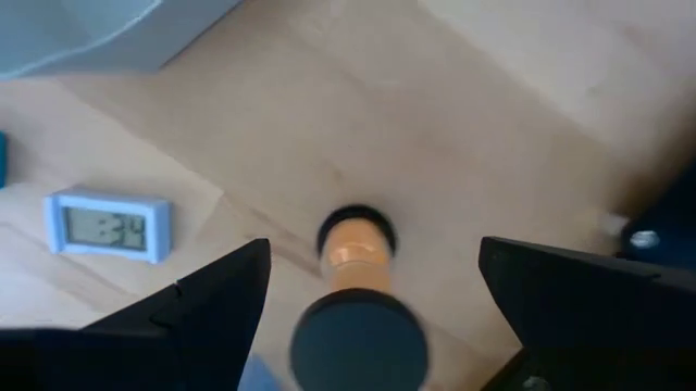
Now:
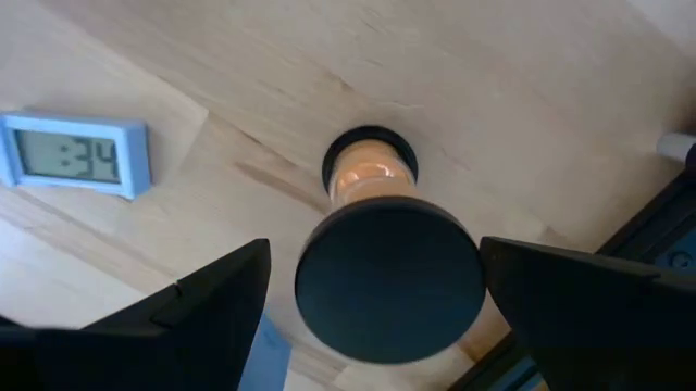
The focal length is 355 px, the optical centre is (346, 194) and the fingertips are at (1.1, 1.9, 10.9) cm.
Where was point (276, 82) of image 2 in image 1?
[281, 169]
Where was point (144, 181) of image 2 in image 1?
[165, 249]
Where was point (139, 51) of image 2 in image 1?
[169, 144]
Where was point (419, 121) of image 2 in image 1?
[399, 201]
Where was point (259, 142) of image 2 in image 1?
[265, 217]
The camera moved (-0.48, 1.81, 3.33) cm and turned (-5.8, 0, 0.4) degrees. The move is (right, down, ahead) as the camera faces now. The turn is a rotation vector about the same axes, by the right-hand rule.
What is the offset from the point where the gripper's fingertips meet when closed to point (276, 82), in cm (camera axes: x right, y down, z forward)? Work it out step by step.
In image 1: (281, 169)
Lens distortion: small
Without the rotation = (281, 169) rotated by (5.8, 0, -0.4) degrees = (280, 133)
Parallax in y = 133 - 82 = 51 px
Pixels from centre = 133 - 194 = -61 px
Depth = (focal length * move down - pixels from centre * move ahead) / parallax = (355 * 1.81 - (-61) * 3.33) / 51 = (642.55 - (-203.13)) / 51 = 845.68 / 51 = 16.6 cm
Right of the camera = (x - centre x) * depth / focal length = (276 - 346) * 16.6 / 355 = -3.3 cm
Down from the camera = (y - centre y) * depth / focal length = (82 - 194) * 16.6 / 355 = -5.2 cm
From the fingertips = (right, down, depth) - fingertips = (-3.3, -5.2, 16.6) - (1.1, 1.9, 10.9) = (-4.4, -7.1, 5.7) cm
Is that point where the fingertips would close? no
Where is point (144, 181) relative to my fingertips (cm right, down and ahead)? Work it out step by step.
In image 1: (165, 249)
Lens distortion: small
Without the rotation = (165, 249) rotated by (5.8, 0, -0.4) degrees = (167, 214)
Parallax in y = 214 - 181 = 33 px
Pixels from centre = 214 - 194 = 20 px
Depth = (focal length * move down - pixels from centre * move ahead) / parallax = (355 * 1.81 - 20 * 3.33) / 33 = (642.55 - 66.6) / 33 = 575.95 / 33 = 17.5 cm
Right of the camera = (x - centre x) * depth / focal length = (144 - 346) * 17.5 / 355 = -10.0 cm
Down from the camera = (y - centre y) * depth / focal length = (181 - 194) * 17.5 / 355 = -0.6 cm
From the fingertips = (right, down, depth) - fingertips = (-10.0, -0.6, 17.5) - (1.1, 1.9, 10.9) = (-11.1, -2.5, 6.6) cm
Is that point where the fingertips would close? no
